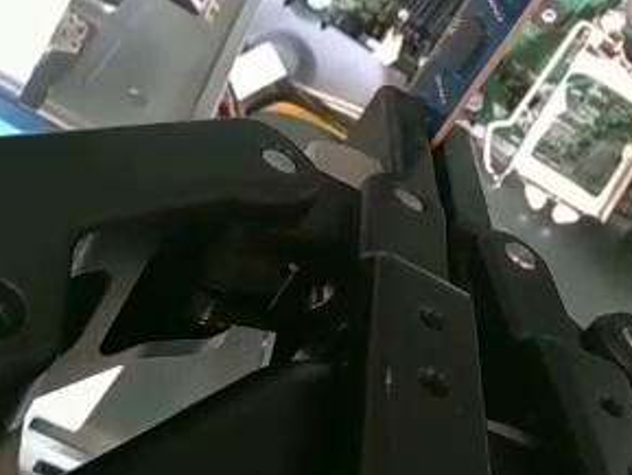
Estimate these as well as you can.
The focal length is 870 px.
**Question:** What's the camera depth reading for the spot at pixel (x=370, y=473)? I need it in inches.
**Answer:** 3 in.

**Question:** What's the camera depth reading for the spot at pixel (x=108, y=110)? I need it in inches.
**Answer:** 8 in.

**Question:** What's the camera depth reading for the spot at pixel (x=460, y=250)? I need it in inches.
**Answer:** 5 in.

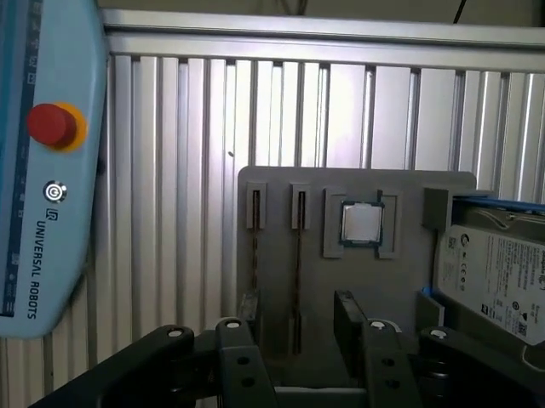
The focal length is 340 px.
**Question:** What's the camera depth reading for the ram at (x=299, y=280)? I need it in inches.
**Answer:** 11 in.

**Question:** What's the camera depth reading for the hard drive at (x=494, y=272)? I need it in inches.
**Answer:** 9 in.

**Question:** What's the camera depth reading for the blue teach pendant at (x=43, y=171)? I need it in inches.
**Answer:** 10 in.

